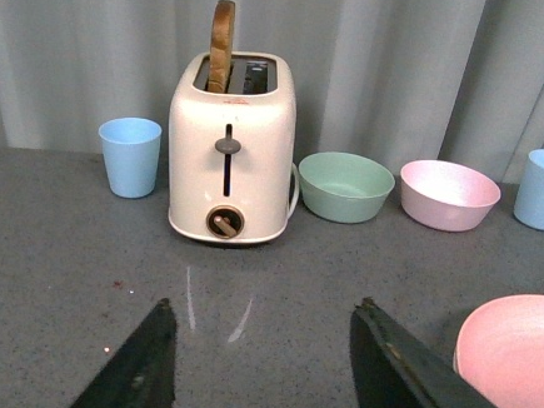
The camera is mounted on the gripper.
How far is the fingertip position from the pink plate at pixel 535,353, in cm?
The pink plate at pixel 535,353 is 43.7 centimeters away.

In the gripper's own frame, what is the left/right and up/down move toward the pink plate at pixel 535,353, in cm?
Shift 27.1 centimeters right and 25.3 centimeters down.

